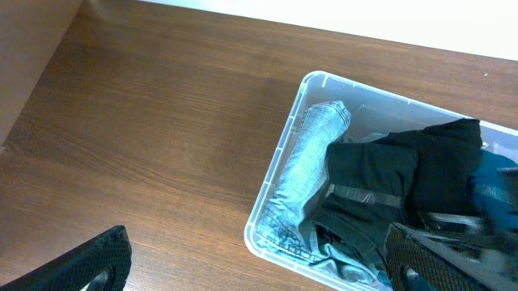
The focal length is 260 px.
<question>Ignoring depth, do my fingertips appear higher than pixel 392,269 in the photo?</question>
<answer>Yes.</answer>
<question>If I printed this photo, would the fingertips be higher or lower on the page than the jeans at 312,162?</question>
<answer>In the photo, the fingertips appear lower than the jeans at 312,162.</answer>
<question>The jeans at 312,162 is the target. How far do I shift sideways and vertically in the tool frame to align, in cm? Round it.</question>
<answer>It's 7 centimetres right and 11 centimetres down in the gripper's frame.</answer>
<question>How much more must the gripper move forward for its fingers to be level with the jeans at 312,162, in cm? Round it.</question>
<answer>The jeans at 312,162: 25 centimetres.</answer>
